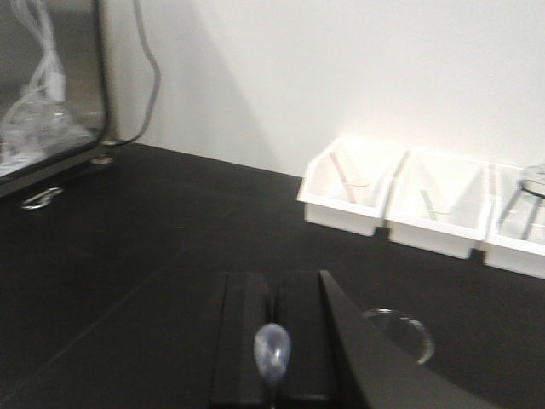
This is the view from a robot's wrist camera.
Of the spot at pixel column 412, row 52 and the pale bulb at column 272, row 351, the one with the larger depth is the spot at pixel column 412, row 52.
The z-distance from the camera to the spot at pixel column 506, row 342 is 55 cm.
The spot at pixel column 469, row 110 sits 81 cm from the camera.
